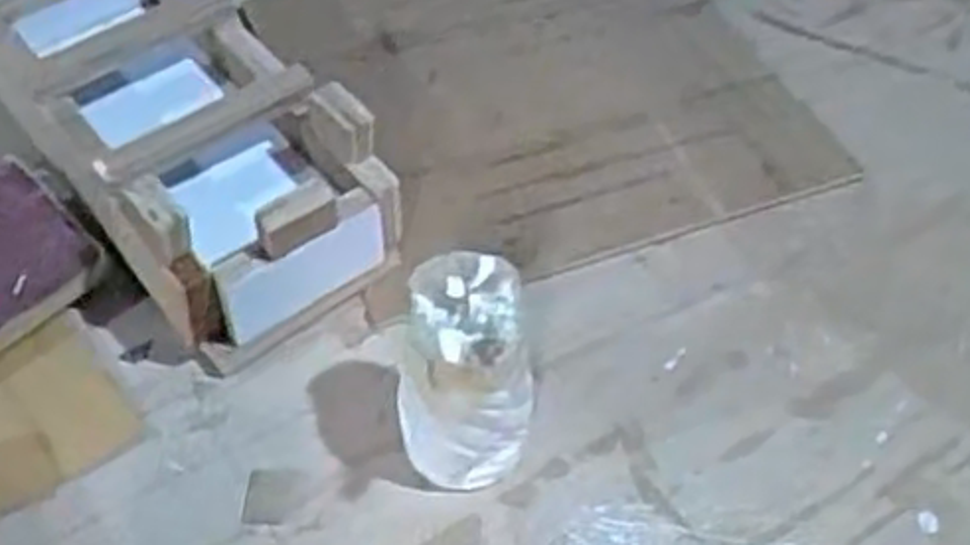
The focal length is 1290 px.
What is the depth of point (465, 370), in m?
0.58
